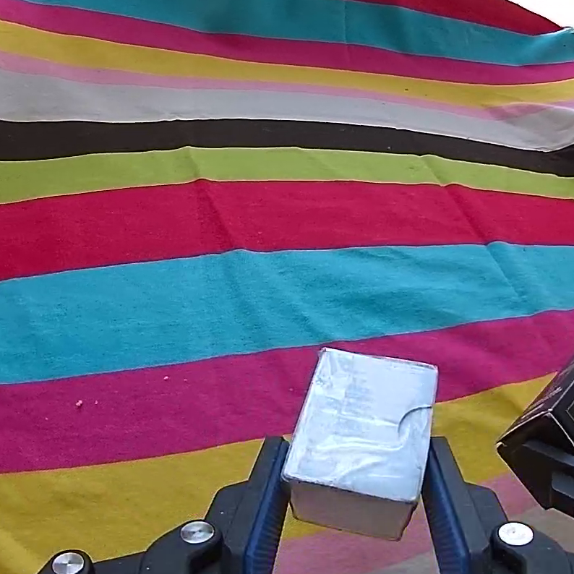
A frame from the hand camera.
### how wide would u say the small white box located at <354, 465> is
~3.2 centimetres.

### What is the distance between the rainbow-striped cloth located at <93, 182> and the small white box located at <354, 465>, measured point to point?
~24.2 centimetres.

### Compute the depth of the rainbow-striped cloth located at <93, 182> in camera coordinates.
~23.1 centimetres.

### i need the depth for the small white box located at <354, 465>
~10.0 centimetres.

